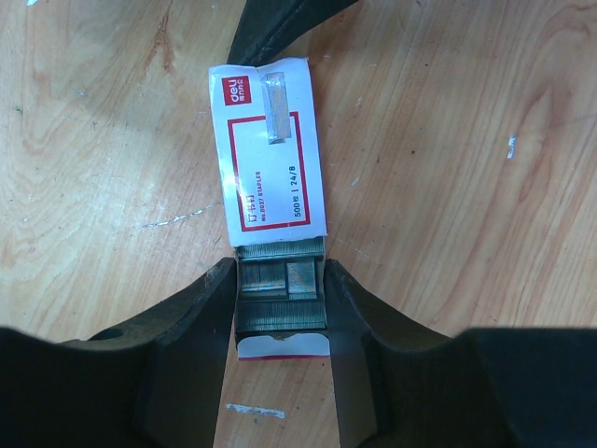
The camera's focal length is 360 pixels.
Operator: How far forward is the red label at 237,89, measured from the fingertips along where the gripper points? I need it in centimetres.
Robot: 4.4
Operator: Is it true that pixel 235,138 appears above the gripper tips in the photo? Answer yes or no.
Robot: yes
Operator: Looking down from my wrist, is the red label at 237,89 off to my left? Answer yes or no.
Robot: yes
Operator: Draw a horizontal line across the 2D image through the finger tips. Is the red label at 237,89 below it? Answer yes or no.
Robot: no
